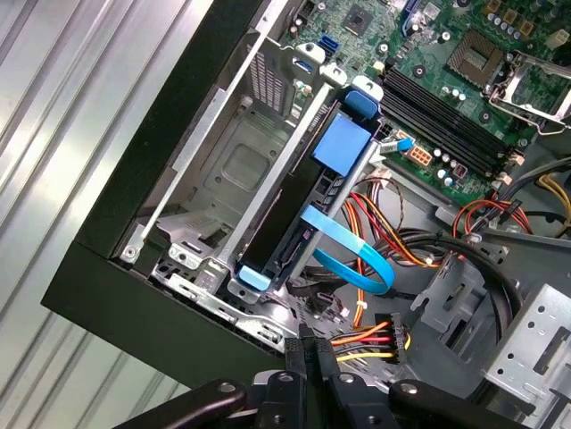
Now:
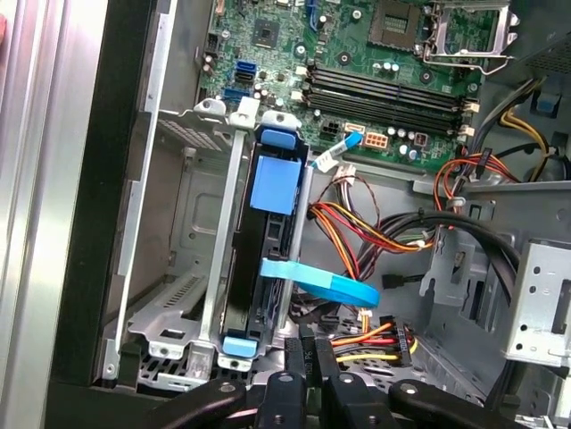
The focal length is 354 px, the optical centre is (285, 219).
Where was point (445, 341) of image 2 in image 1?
[416, 361]
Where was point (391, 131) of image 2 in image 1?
[436, 153]
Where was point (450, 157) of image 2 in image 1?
[479, 197]
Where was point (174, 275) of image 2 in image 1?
[186, 210]
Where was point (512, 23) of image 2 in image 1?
out of view
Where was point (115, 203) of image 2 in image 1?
[198, 100]
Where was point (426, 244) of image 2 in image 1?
[432, 264]
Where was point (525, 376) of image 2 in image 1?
[489, 405]
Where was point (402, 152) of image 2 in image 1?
[439, 176]
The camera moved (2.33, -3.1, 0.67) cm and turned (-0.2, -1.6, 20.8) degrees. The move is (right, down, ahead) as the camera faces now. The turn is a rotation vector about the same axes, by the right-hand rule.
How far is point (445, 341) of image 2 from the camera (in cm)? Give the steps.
In image 1: (416, 361)
Lens distortion: small
Corrected for the turn = (416, 361) rotated by (0.2, 1.6, -20.8) degrees = (469, 303)
Disparity in y = 303 - 341 = -38 px
Pixels from centre = 303 - 219 = 84 px
Depth = (focal length * move down - pixels from centre * move ahead) / disparity = (354 * (-3.1) - 84 * 0.67) / (-38) = (-1097.4 - 56.28) / (-38) = -1153.68 / (-38) = 30.4 cm
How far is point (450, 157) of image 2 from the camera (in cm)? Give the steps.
In image 1: (479, 197)
Lens distortion: small
Corrected for the turn = (479, 197) rotated by (0.2, 1.6, -20.8) degrees = (471, 125)
Disparity in y = 125 - 157 = -32 px
Pixels from centre = 125 - 219 = -94 px
Depth = (focal length * move down - pixels from centre * move ahead) / disparity = (354 * (-3.1) - (-94) * 0.67) / (-32) = (-1097.4 - (-62.98)) / (-32) = -1034.42 / (-32) = 32.3 cm
